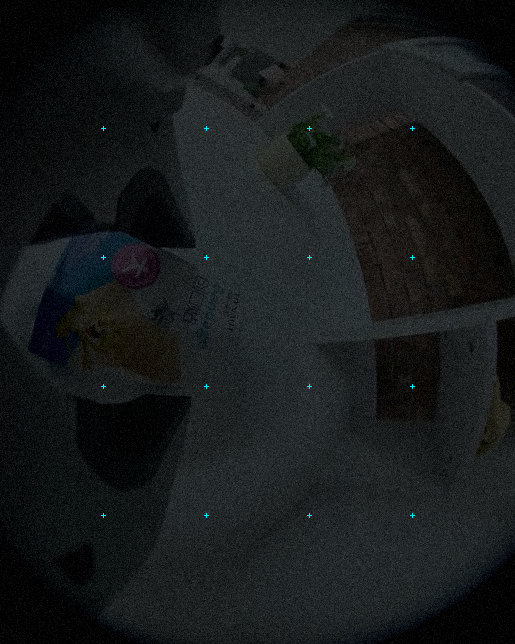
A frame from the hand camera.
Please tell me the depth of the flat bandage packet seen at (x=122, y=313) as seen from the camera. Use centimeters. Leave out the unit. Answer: 7.0
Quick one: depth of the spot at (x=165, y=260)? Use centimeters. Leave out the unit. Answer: 9.3
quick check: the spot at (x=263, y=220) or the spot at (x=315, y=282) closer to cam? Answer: spot at (x=263, y=220)
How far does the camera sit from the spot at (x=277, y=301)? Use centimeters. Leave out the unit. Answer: 20.0
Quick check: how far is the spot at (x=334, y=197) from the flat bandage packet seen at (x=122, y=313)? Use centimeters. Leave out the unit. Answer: 58.3
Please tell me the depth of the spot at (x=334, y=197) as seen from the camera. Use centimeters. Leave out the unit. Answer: 38.3
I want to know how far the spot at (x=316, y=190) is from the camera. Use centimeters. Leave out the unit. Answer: 41.3
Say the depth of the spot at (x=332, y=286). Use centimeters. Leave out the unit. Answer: 37.1
